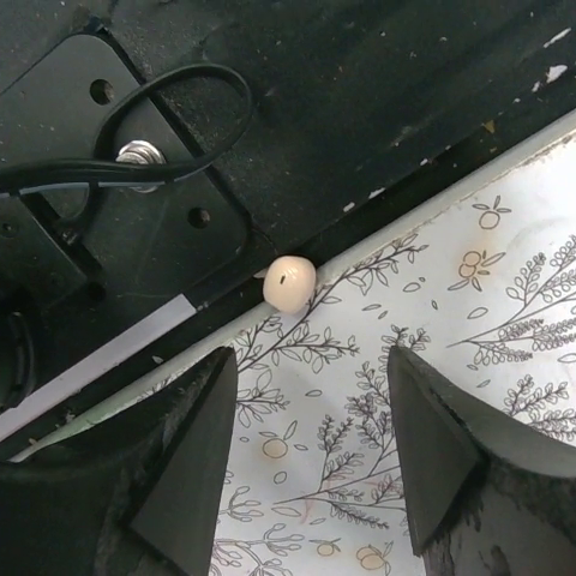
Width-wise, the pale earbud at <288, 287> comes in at 0.6 in.
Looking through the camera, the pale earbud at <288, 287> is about 6.3 in away.
